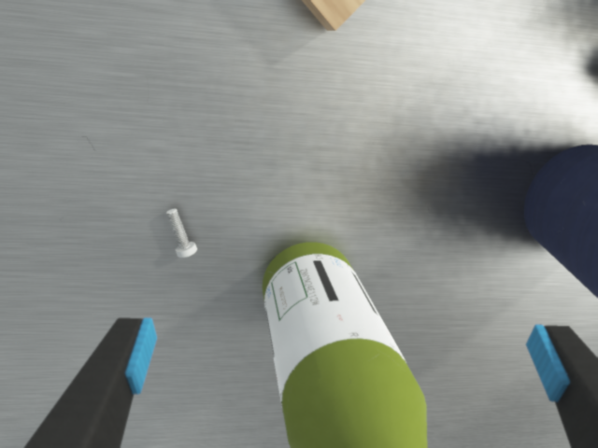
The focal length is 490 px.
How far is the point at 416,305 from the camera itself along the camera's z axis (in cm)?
26.8

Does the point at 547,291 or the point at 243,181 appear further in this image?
the point at 547,291

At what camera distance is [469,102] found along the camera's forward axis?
23.1 cm

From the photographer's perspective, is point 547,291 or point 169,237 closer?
point 169,237

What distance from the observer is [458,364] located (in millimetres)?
288

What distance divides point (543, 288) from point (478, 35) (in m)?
0.145

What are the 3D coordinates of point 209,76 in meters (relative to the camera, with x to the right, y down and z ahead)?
(-0.038, -0.063, 0.210)

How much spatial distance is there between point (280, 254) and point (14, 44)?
14.3 centimetres

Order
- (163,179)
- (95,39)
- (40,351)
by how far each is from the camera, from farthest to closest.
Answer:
(40,351), (163,179), (95,39)

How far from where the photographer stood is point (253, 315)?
25.5 centimetres

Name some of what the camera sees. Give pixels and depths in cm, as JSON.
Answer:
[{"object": "bottle", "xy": [336, 357], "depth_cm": 15.9}, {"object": "bolt", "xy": [180, 235], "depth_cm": 22.6}]

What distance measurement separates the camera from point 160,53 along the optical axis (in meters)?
0.204

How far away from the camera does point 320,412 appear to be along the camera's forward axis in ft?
0.486

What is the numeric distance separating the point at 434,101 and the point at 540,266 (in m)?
0.115

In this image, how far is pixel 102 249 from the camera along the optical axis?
230 millimetres

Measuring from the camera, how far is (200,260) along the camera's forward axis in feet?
0.786

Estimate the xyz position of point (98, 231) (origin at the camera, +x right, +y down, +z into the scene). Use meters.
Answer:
(-0.092, 0.003, 0.227)

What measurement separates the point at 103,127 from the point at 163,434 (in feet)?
0.561
